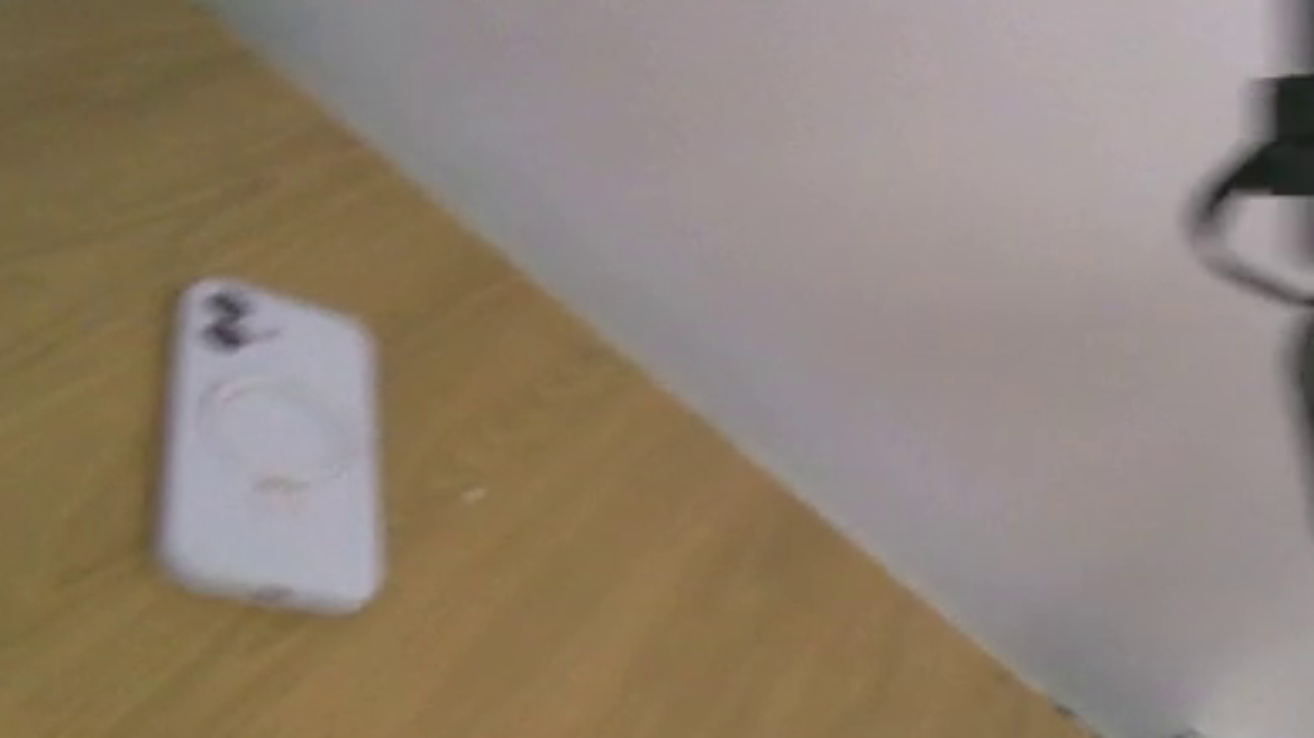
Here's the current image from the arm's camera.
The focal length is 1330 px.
Measured across, the white case comes to 3.1 in.
The white case has a depth from the camera of 19.0 in.
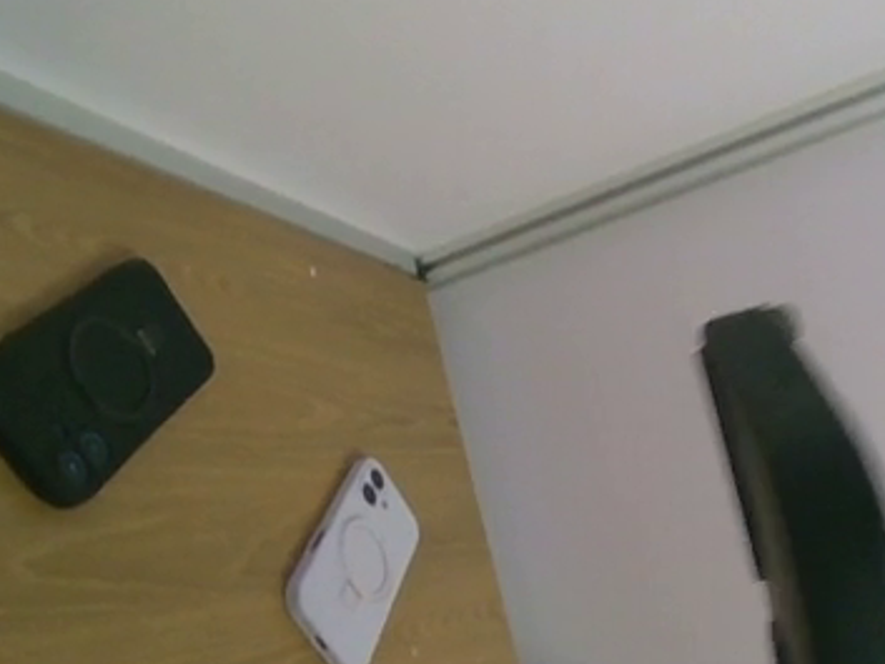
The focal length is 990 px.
Measured across, the black phone case near x=71, y=392 comes to 2.9 in.
The white case near x=344, y=585 has a depth from the camera of 24.1 in.
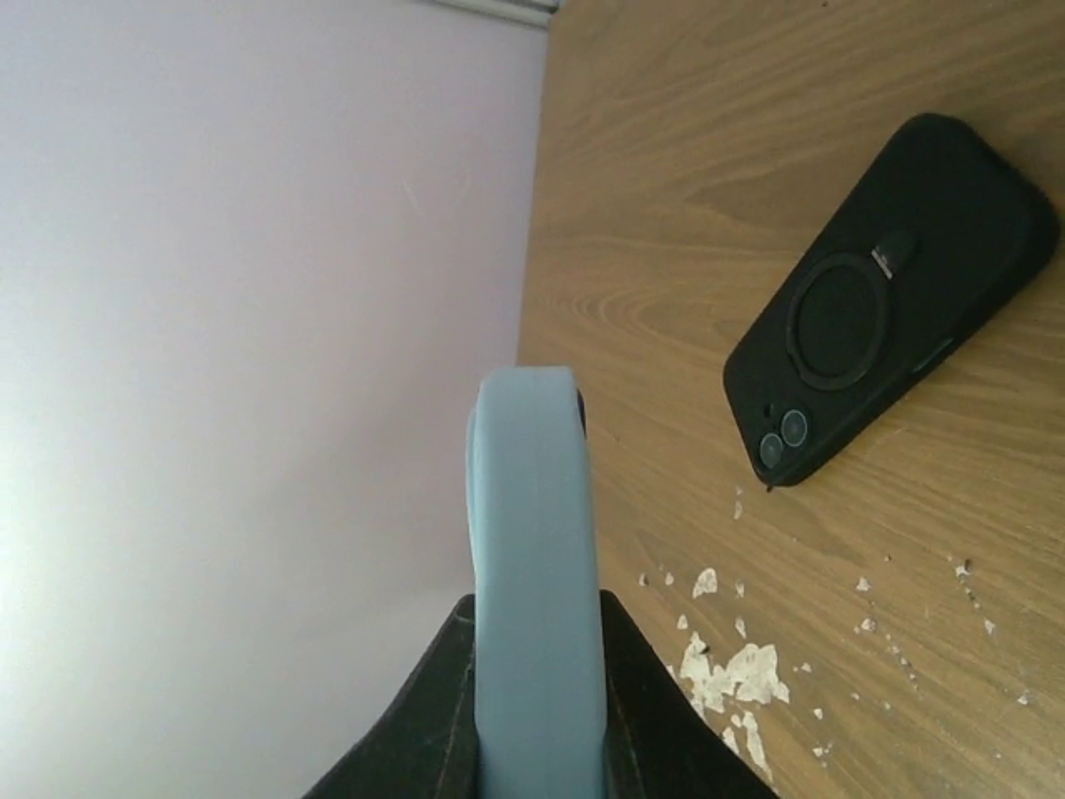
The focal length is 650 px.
The phone has a depth from the camera of 8.5 in.
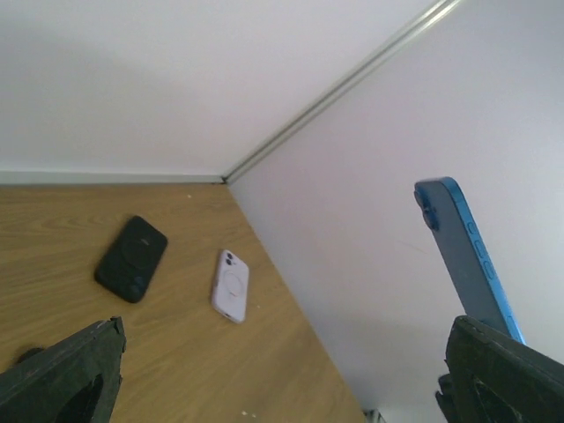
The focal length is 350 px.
The white case near x=232, y=277 has a depth from the camera of 27.3 in.
